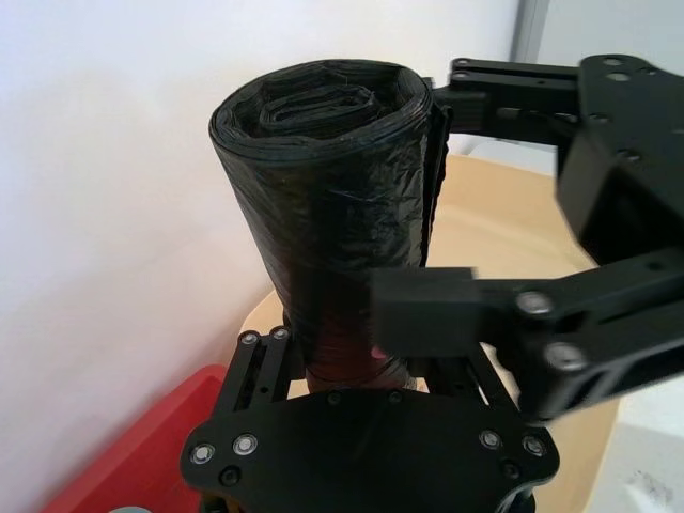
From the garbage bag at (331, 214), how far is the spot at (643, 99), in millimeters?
73 mm
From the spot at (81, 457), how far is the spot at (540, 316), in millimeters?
294 mm
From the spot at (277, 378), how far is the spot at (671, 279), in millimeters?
99 mm
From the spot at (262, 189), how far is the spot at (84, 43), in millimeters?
181 mm
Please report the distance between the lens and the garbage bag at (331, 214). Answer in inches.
3.3 in
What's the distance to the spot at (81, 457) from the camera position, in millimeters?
259 mm
